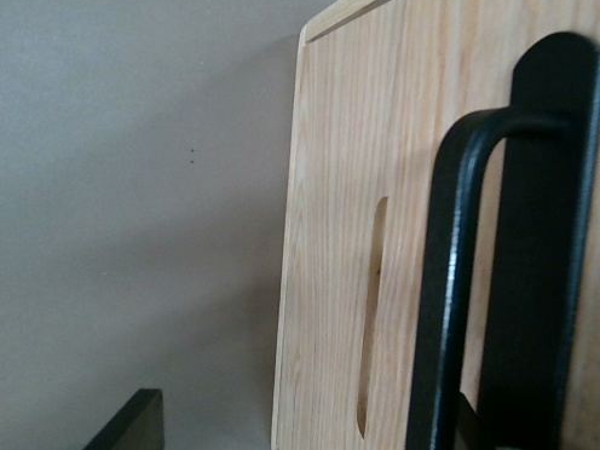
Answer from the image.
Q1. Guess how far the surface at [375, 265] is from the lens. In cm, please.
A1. 21 cm.

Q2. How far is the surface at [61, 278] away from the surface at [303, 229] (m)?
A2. 0.16 m.

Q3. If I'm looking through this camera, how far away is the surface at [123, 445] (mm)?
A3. 124 mm.

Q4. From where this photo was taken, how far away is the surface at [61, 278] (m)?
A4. 0.31 m.

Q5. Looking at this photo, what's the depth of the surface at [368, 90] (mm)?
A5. 216 mm.

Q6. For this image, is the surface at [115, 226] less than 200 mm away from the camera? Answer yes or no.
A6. No.

